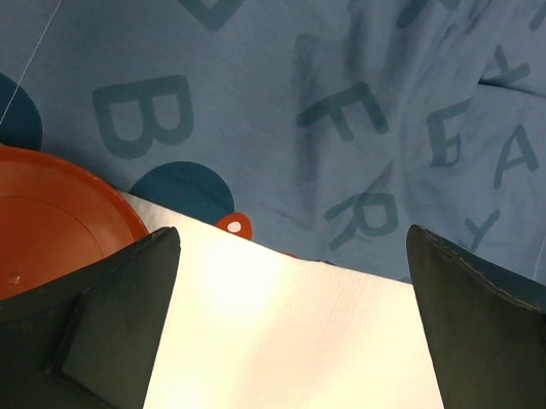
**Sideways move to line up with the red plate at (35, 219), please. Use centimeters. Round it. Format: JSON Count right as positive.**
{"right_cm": -15}

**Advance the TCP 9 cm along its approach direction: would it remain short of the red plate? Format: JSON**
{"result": false}

